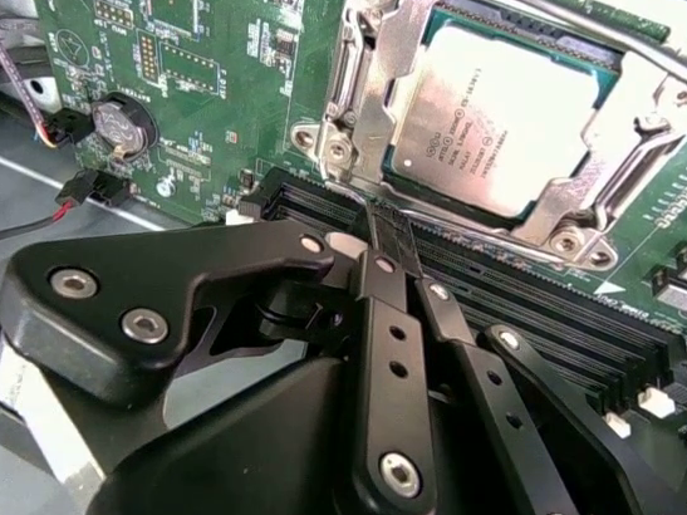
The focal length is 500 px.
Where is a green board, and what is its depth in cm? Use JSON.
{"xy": [220, 43], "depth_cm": 14.1}
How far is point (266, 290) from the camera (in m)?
0.107
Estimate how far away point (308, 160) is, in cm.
15.8
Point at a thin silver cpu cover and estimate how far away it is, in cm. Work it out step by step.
Pixel: (499, 114)
Edges: (414, 98), (582, 156)
Size in pixels = √((582 − 414)² + (156 − 98)²) = 178 px
Actual size ≈ 4.3 cm
Depth = focal length × actual size ÷ size in pixels = 500 × 4.3 ÷ 178 = 12.1 cm
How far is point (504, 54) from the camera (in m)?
0.108
